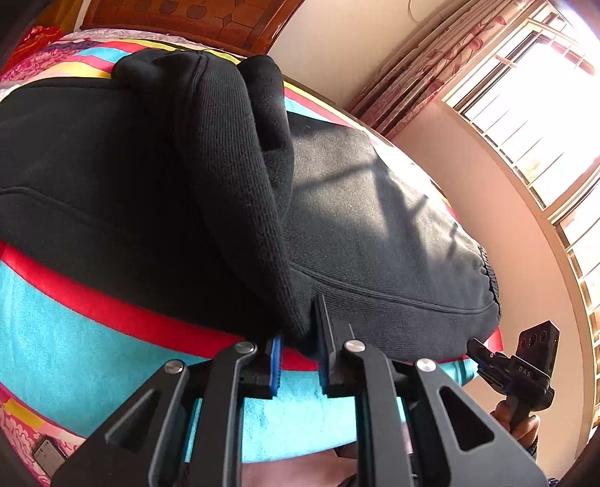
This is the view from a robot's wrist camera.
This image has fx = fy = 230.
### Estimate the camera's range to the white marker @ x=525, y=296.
not in view

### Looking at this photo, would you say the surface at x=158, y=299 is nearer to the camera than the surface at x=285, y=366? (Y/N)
Y

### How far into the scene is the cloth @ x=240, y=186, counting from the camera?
about 8.4 cm

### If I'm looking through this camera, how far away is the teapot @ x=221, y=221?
teapot not visible

